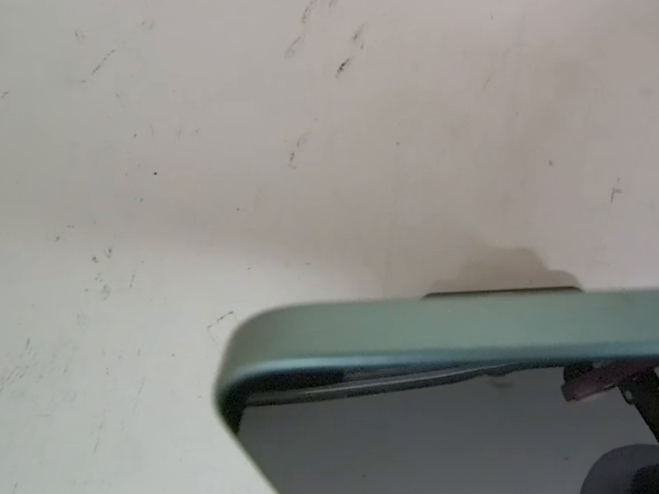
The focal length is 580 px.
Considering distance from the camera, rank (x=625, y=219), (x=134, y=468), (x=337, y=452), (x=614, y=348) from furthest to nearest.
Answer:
(x=134, y=468) → (x=625, y=219) → (x=337, y=452) → (x=614, y=348)

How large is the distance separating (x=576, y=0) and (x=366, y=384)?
0.224 m

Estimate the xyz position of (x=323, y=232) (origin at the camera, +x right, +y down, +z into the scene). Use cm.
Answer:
(0.0, -0.6, 24.6)

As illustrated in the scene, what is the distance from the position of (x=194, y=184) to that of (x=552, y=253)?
15.4 cm

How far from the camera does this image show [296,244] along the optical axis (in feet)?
0.814

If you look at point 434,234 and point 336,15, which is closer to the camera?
point 434,234

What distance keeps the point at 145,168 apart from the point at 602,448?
236 mm

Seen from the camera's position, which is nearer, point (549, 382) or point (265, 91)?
point (549, 382)

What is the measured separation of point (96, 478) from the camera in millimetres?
259

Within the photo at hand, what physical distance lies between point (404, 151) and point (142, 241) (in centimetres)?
11.6

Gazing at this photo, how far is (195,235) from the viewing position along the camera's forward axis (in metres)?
0.261

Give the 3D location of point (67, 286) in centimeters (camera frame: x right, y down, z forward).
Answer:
(-10.4, 1.4, 27.5)

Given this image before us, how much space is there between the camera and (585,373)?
59mm

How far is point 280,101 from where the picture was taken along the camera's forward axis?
0.849 ft

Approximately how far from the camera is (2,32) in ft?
0.993

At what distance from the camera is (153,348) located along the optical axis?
260mm

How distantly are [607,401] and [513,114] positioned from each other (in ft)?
0.610

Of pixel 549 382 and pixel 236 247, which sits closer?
pixel 549 382

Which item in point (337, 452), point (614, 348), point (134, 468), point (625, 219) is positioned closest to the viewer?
point (614, 348)

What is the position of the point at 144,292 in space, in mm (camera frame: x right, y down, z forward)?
(-72, 17, 264)

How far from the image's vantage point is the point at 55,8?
297 millimetres

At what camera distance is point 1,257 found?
0.936 feet

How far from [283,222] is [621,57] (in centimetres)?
15.7
